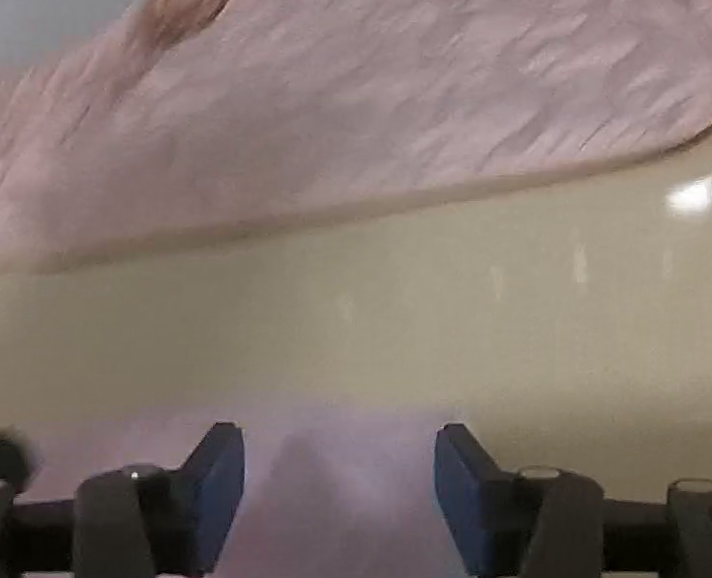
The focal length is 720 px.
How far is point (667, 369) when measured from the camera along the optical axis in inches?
8.58

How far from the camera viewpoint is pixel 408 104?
402mm

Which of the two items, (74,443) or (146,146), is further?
(146,146)

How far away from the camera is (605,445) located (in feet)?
0.678

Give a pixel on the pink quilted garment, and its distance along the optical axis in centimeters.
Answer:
(388, 72), 44.8 centimeters

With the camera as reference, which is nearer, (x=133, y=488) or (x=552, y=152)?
(x=133, y=488)

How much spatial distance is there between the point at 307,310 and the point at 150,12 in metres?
0.522

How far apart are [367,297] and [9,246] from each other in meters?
0.287

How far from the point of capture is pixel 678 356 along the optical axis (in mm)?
221

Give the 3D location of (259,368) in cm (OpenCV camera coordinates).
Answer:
(-3.9, 3.2, 28.8)

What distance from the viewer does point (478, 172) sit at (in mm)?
329

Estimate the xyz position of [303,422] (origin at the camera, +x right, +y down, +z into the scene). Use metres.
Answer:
(-0.019, 0.048, 0.257)

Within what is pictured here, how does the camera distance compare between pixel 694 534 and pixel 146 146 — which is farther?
pixel 146 146

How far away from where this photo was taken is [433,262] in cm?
30.1

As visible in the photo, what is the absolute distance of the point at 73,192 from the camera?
47.6cm

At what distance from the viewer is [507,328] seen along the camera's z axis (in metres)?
0.258

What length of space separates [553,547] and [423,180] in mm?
275

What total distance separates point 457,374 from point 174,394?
0.393 feet
